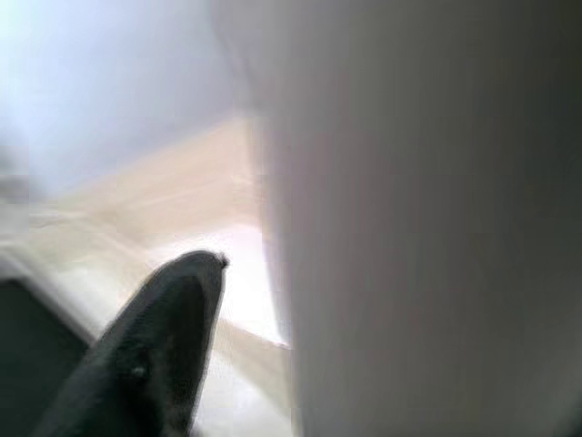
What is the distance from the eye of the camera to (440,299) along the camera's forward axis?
0.259ft

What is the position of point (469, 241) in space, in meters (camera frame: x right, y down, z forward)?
(0.036, 0.005, 0.073)

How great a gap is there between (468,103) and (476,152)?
11 mm

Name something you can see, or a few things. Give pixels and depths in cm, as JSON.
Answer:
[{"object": "leg", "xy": [427, 219], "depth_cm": 7.7}]

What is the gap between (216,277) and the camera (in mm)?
98

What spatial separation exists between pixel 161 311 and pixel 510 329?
3.82 inches

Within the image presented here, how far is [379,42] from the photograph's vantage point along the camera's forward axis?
0.06m

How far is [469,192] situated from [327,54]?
0.04 metres

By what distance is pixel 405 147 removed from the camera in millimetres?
68

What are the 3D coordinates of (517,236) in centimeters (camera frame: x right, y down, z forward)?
(4.4, 0.4, 7.1)

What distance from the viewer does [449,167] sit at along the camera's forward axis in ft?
0.23

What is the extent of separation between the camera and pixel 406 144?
2.65 inches

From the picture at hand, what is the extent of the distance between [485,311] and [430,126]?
0.137ft

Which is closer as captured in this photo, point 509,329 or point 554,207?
point 554,207

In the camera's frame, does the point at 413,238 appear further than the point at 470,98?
Yes

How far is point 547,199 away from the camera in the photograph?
0.214 ft

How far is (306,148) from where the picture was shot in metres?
0.08
